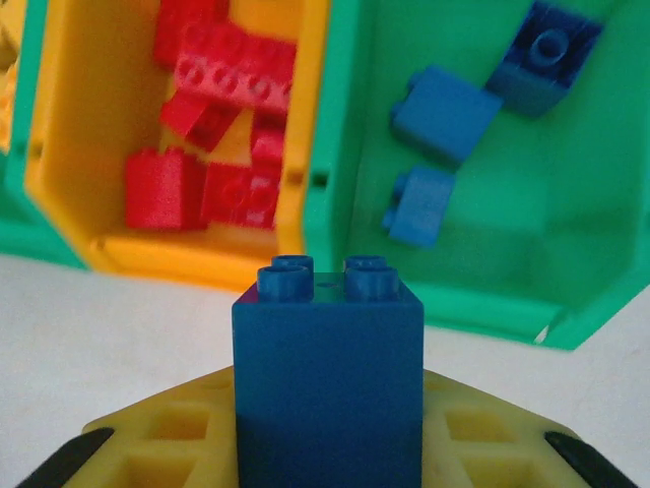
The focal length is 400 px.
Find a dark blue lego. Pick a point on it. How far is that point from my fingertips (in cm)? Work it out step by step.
Where the fingertips would meet: pixel (328, 386), depth: about 9.4 cm
Dark blue lego: pixel (445, 114), depth: about 18.0 cm
Forward = object depth - fingertip depth = 18.0 - 9.4 = 8.6 cm
Right of the fingertips: about 5.4 cm
Down from the fingertips: about -9.2 cm
Distance = sqrt(forward^2 + right^2 + down^2) = sqrt(8.6^2 + 5.4^2 + (-9.2)^2) = 13.7 cm
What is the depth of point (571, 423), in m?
0.204
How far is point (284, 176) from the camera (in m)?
0.149
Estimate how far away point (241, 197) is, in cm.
20.7
